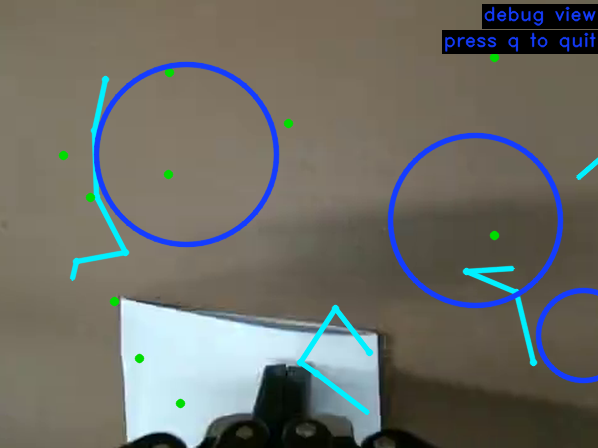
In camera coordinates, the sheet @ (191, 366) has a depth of 8.2 in.
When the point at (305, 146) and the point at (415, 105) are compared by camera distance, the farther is the point at (305, 146).
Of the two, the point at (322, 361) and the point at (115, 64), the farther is the point at (115, 64).
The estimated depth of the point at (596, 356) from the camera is 4.8 in.
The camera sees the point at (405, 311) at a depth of 6.0 in.
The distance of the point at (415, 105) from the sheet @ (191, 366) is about 5.6 in.
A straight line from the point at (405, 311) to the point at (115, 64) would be 7.3 in long.
